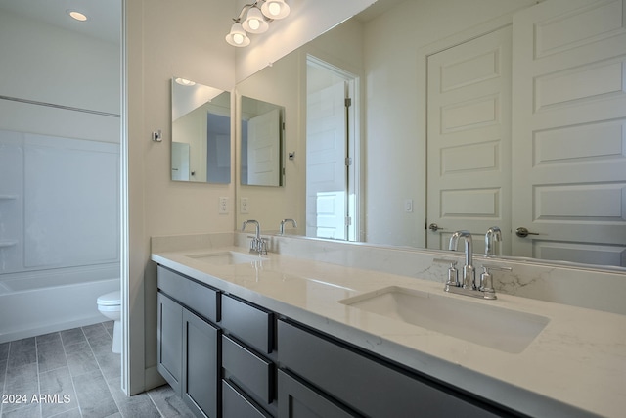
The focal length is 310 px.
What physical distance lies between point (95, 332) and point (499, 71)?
3.36 meters

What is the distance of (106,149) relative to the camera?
3.31m

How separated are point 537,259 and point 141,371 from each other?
80.5 inches

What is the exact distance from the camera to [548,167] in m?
0.94

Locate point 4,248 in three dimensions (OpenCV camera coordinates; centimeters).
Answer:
(-281, 36, 279)

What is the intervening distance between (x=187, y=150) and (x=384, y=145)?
128cm

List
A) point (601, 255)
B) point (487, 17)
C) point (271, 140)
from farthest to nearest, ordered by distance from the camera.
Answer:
point (271, 140)
point (487, 17)
point (601, 255)

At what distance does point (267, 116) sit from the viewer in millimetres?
2043

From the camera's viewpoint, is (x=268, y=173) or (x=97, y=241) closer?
(x=268, y=173)

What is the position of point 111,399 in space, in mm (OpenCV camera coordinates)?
(-1112, 1055, 1694)

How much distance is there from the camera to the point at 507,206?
1.02m

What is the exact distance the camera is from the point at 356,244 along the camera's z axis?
1.40 metres

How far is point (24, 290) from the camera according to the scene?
109 inches

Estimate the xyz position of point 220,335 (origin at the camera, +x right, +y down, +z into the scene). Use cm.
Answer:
(-36, 50, 120)

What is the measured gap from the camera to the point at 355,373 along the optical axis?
2.26ft

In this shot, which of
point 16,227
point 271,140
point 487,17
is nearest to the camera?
point 487,17

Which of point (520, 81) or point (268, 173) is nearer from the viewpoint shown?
point (520, 81)

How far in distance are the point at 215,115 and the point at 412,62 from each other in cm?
136

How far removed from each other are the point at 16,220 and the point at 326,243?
123 inches

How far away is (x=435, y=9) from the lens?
119 centimetres

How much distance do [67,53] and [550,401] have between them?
4167 mm

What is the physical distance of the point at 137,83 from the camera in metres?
1.76

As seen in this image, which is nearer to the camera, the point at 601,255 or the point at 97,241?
the point at 601,255
